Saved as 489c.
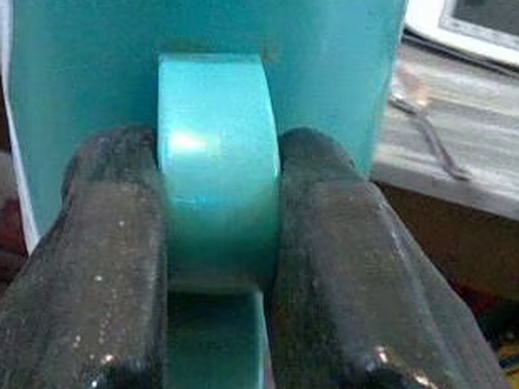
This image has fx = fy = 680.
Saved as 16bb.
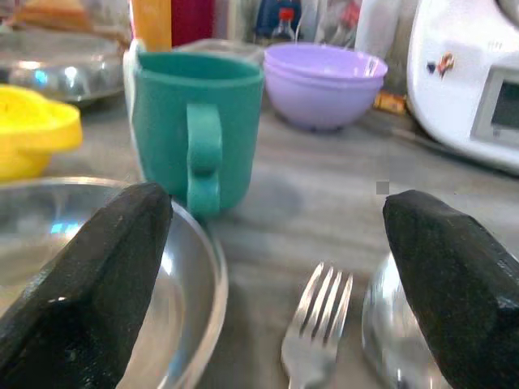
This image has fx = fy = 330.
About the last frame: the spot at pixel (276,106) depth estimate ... 15.1 inches.
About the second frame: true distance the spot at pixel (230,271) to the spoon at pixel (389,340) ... 3.3 inches.
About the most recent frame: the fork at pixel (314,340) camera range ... 5.7 inches.
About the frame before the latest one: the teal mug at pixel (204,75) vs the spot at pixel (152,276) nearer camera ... The spot at pixel (152,276).
